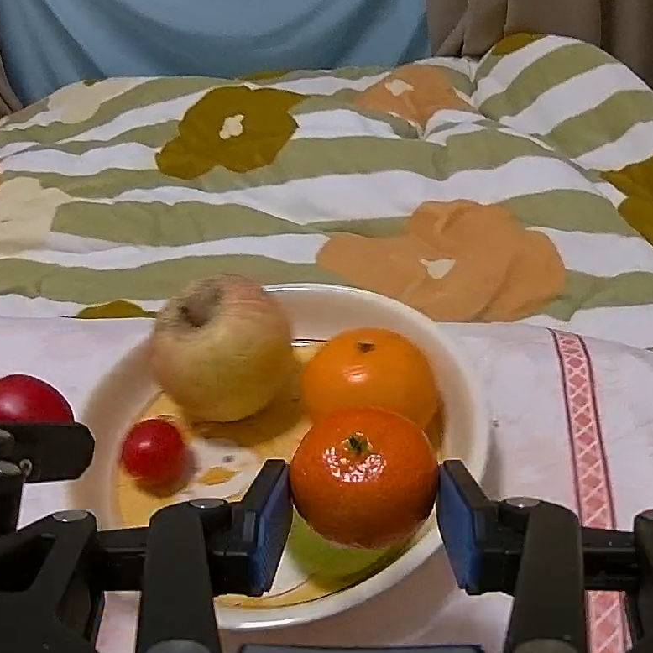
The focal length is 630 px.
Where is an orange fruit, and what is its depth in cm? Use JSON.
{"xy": [361, 471], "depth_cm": 12.9}
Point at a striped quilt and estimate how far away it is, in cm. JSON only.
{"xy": [525, 183], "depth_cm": 76.6}
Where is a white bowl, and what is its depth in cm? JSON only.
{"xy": [319, 308], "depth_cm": 34.6}
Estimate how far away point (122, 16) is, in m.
1.37
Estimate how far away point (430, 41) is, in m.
1.28
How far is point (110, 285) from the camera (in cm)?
75.7
